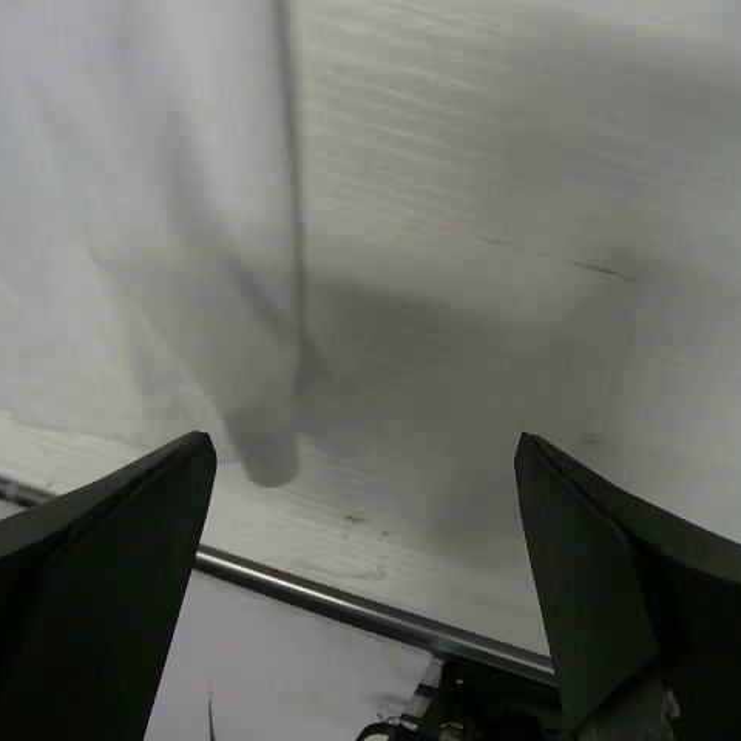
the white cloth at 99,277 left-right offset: Left by 3.1 inches.
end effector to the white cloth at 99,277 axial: 2.1 inches.
